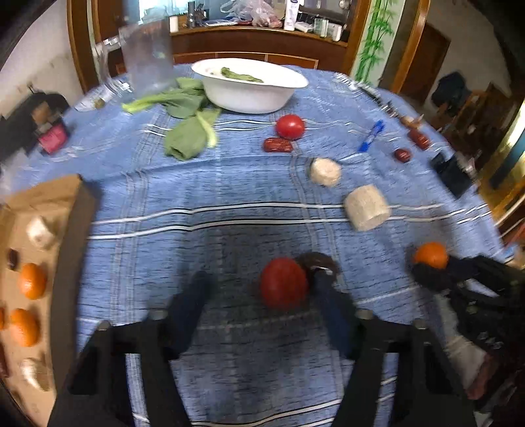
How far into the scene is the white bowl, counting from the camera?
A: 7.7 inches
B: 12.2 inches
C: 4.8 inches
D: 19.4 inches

A: 7.7 inches

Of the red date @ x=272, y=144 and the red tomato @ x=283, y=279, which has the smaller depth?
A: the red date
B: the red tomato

B: the red tomato

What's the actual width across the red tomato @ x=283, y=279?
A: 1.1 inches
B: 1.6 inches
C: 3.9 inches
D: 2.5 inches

A: 1.1 inches

